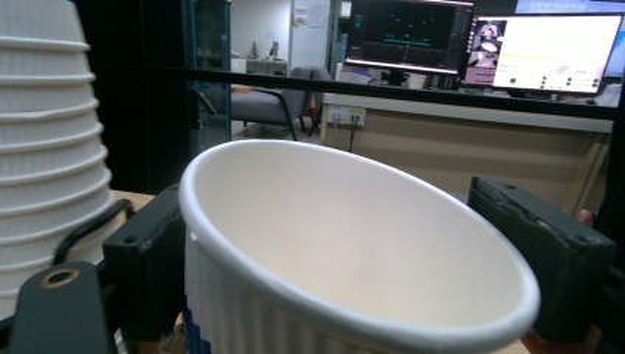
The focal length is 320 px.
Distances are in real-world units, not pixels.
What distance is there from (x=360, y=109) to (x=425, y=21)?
2.044 ft

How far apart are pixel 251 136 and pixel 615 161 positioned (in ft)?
9.686

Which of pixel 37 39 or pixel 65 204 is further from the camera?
pixel 65 204

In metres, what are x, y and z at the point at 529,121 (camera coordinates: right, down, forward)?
(0.932, -0.235, 1.358)

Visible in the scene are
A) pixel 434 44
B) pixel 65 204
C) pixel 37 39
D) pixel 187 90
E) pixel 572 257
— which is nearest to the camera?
pixel 572 257

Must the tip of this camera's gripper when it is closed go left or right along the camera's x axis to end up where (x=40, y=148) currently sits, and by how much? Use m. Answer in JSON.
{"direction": "left", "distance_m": 0.142}

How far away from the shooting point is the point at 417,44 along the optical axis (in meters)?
1.661

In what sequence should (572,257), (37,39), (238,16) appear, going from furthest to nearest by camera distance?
(238,16), (37,39), (572,257)

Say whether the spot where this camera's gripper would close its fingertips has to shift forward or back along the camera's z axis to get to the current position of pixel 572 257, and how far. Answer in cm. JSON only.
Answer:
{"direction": "back", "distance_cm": 5.0}

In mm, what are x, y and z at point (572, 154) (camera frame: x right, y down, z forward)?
(1149, -99, 1398)

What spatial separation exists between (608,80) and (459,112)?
0.873 m

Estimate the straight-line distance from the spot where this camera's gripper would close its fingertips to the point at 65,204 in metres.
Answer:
0.152

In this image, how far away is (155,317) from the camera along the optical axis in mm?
67

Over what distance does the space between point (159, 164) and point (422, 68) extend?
1384 mm

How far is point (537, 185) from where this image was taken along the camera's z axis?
1.472m

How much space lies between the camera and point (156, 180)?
138.6 cm

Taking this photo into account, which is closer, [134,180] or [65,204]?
[65,204]

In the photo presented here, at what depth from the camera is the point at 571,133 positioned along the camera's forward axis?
4.488 feet

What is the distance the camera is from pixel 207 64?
1.653 meters

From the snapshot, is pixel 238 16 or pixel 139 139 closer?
pixel 139 139

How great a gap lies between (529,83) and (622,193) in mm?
782

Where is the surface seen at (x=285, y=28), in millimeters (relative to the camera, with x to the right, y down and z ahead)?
(-378, -2130, 4603)

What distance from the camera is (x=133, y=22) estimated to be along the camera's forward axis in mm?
1158

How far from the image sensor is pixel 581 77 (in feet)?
5.159

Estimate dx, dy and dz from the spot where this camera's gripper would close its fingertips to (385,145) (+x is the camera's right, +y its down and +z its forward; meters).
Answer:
(0.337, -0.153, 1.387)

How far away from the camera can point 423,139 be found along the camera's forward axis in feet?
4.811

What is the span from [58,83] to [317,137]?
3.479m
